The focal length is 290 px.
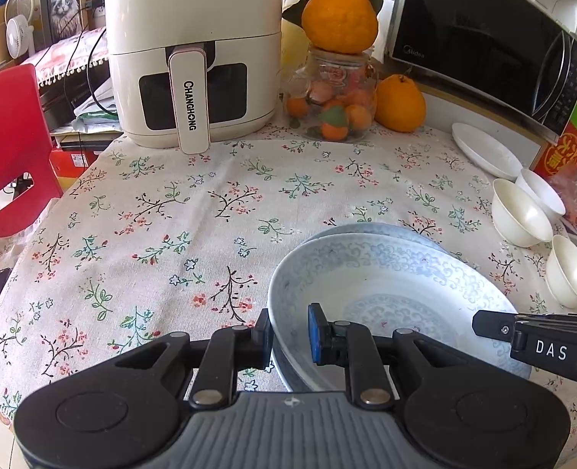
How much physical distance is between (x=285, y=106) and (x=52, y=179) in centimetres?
38.7

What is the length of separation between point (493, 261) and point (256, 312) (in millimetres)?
277

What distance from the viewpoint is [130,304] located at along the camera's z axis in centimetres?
19.9

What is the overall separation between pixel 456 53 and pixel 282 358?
548 millimetres

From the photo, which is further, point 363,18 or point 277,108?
point 277,108

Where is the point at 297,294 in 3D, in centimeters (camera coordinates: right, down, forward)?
(0.6, 3.8, 17.7)

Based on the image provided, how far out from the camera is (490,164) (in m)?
0.389

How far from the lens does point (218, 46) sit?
259mm

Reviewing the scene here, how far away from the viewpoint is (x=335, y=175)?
1.086 feet

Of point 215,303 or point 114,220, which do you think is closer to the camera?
point 215,303

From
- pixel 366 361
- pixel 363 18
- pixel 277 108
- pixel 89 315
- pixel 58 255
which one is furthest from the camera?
pixel 277 108

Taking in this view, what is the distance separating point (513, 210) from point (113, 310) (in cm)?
50.5

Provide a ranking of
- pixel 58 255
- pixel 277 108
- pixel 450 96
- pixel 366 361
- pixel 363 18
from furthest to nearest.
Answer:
pixel 450 96, pixel 277 108, pixel 363 18, pixel 58 255, pixel 366 361

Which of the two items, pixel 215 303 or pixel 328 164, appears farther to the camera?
pixel 328 164

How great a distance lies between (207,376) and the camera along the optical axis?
0.217 feet

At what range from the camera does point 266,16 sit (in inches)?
10.54

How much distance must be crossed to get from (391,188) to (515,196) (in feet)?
0.700

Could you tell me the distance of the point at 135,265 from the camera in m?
0.222

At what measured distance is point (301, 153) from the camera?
1.148 feet

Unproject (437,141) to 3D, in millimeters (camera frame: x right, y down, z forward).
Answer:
(276, -176, 459)

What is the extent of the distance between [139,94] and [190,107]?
0.311 ft

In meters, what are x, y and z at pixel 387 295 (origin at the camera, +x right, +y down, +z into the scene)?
(0.073, 0.045, 0.199)

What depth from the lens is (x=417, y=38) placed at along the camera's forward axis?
0.365m
